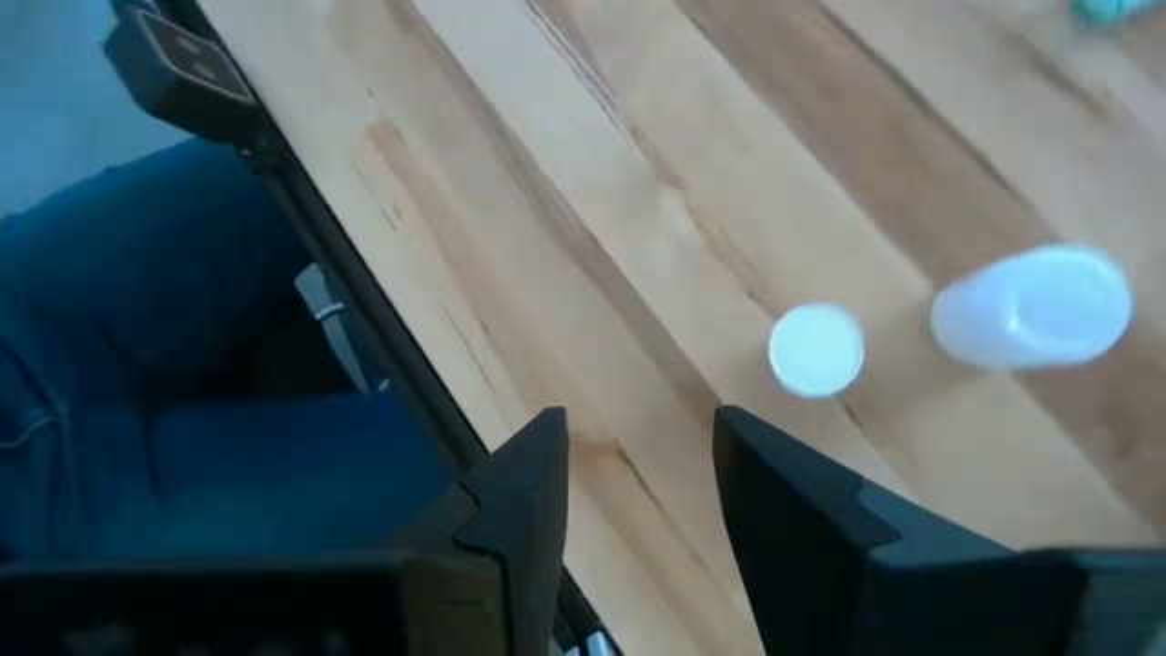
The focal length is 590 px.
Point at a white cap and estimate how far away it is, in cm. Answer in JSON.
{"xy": [815, 338], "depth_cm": 17.1}
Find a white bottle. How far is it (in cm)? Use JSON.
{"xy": [1033, 316], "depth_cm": 15.6}
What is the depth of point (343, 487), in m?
0.464
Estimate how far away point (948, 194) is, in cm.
22.0
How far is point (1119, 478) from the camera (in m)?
0.202
